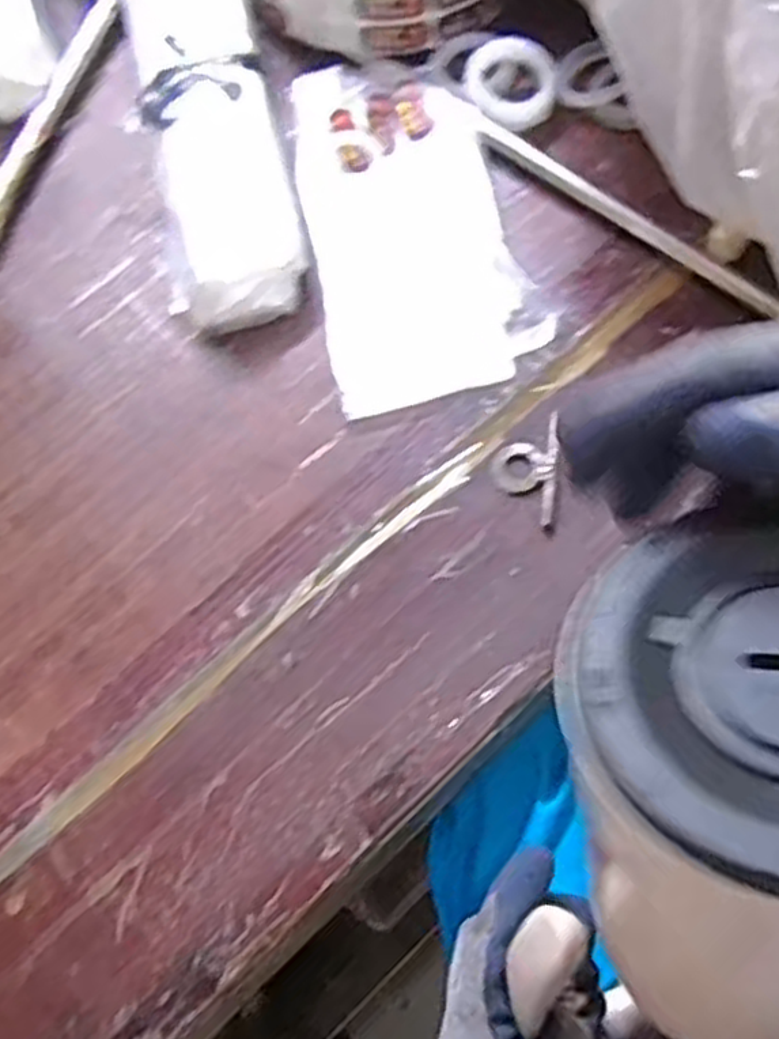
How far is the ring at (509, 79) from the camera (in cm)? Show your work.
Endpoints: (512, 35), (512, 132)
Physical span ~ 6.6 cm
Span in the image = 132 - 35 = 97 px
Focal length ~ 930 px
Distance from the camera = focal length * physical span / span in the image = 930 * 6.6 / 97 = 63.3 cm
